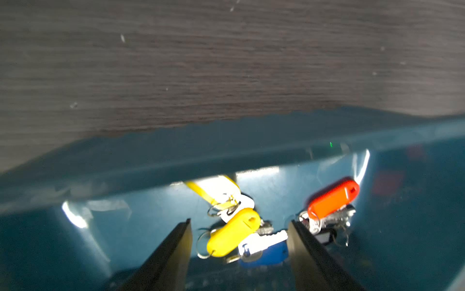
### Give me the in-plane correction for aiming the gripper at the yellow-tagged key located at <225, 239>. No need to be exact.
Left 1 cm, down 3 cm.

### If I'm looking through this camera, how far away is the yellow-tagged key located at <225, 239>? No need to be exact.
12 cm.

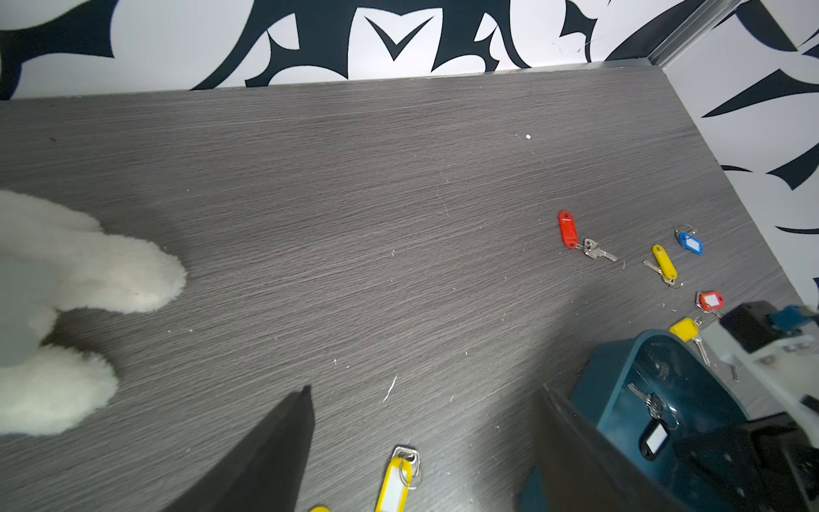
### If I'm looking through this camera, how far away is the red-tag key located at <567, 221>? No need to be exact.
39 cm.

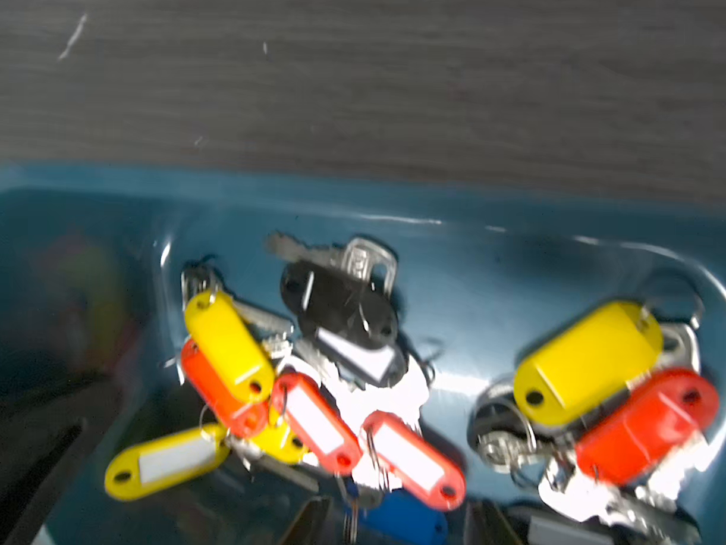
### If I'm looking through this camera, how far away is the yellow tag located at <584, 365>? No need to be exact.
13 cm.

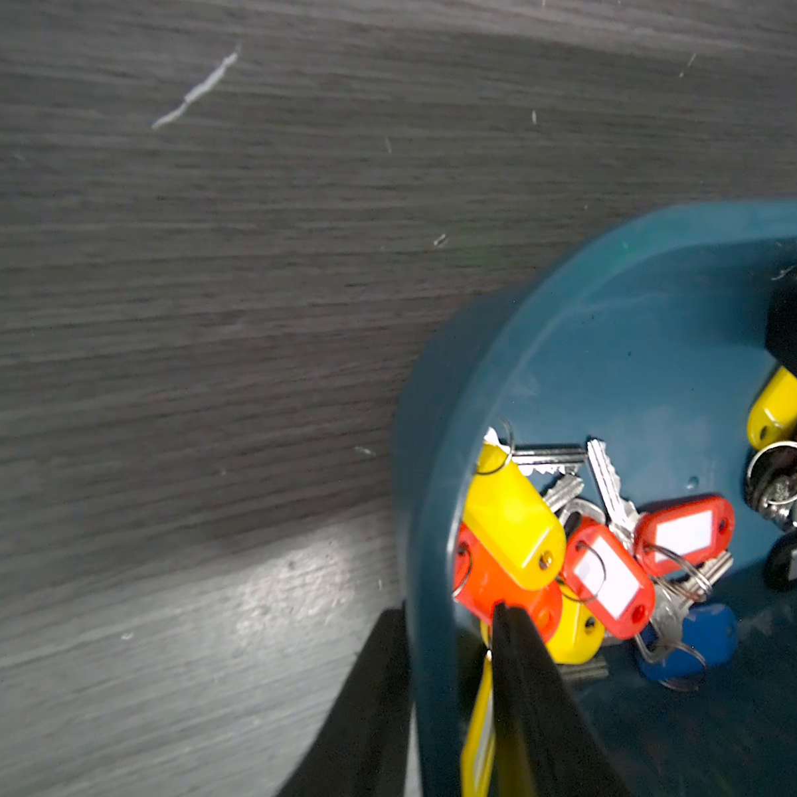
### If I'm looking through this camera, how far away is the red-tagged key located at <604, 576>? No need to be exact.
13 cm.

